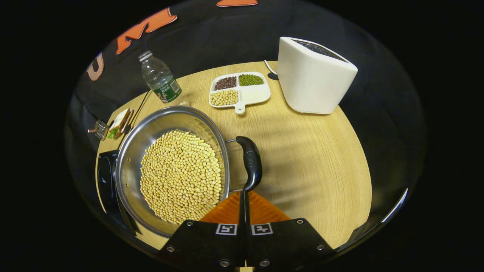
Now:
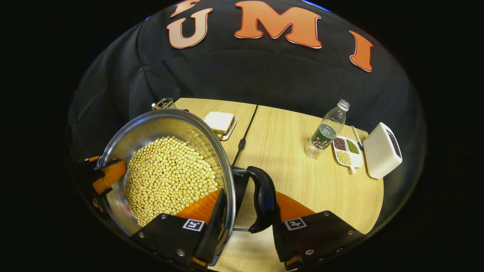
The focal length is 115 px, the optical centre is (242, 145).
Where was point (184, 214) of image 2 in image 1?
on the gripper
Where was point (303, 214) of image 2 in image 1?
on the gripper
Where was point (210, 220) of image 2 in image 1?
on the gripper
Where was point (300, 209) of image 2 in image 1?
on the gripper
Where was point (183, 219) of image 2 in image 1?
on the gripper
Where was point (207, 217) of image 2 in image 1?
on the gripper
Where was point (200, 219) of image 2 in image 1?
on the gripper
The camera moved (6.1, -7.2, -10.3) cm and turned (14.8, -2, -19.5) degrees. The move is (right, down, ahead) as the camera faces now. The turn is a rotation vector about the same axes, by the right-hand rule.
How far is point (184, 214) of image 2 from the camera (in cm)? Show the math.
Match in image 1: it moves with the camera, so can't triangulate
Depth by eye ≈ 7.4 cm
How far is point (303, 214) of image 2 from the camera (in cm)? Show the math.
Match in image 1: it moves with the camera, so can't triangulate
Depth by eye ≈ 7.1 cm
